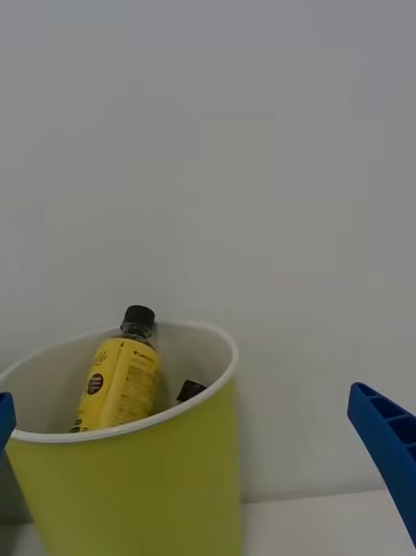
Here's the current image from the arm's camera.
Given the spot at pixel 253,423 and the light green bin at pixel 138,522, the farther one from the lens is the spot at pixel 253,423.
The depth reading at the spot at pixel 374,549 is 439 millimeters.
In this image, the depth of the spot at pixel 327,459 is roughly 512 millimeters.
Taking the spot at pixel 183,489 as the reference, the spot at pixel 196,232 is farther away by 128 millimeters.
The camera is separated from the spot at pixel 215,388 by 311 millimeters.
